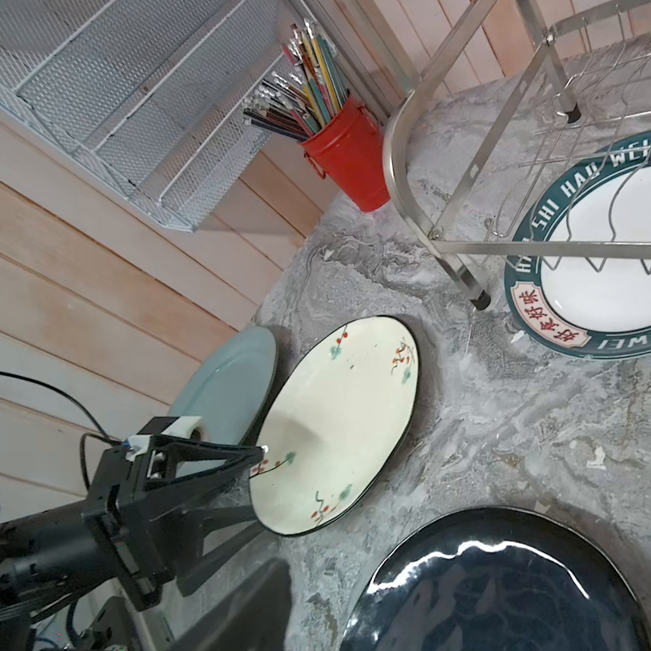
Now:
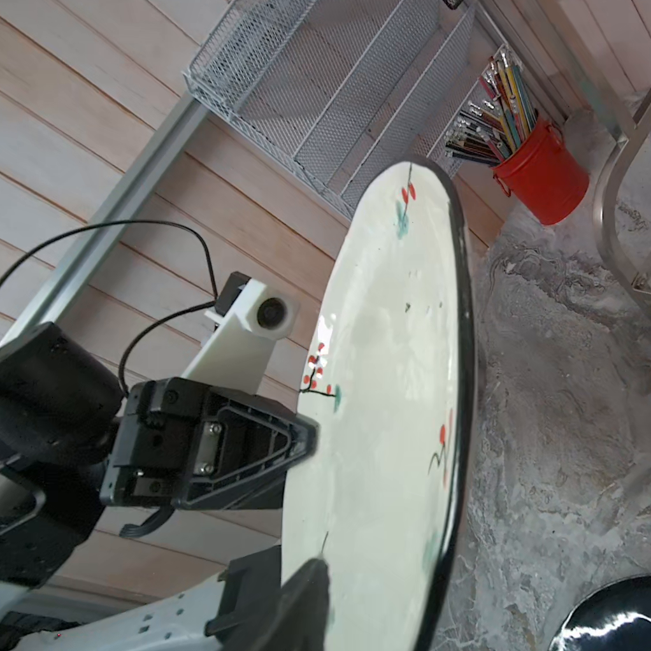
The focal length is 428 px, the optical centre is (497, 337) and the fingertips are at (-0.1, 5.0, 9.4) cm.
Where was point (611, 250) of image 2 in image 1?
[405, 201]
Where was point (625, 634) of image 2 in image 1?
[420, 579]
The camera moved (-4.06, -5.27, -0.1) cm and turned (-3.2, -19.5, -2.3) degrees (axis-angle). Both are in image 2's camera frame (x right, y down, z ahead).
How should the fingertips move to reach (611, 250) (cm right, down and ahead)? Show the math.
Same point in image 1: (405, 201)
Lens distortion: small
Corrected for the turn = (405, 201) rotated by (3.2, 19.5, 2.3) degrees = (558, 175)
Parallax in y = 175 - 250 = -75 px
Pixels from centre = 175 - 337 = -162 px
Depth = (focal length × move down - pixels from centre × move ahead) / parallax = (428 × (-5.27) - (-162) × (-0.1)) / (-75) = (-2255.56 - 16.2) / (-75) = -2271.76 / (-75) = 30.3 cm
Right of the camera ≈ 8.2 cm
Down from the camera ≈ -5.8 cm
From the fingertips = (right, down, depth) - fingertips = (8.2, -5.8, 30.3) - (-0.1, 5.0, 9.4) = (8.3, -10.8, 20.9) cm
Is that point where the fingertips would close? no
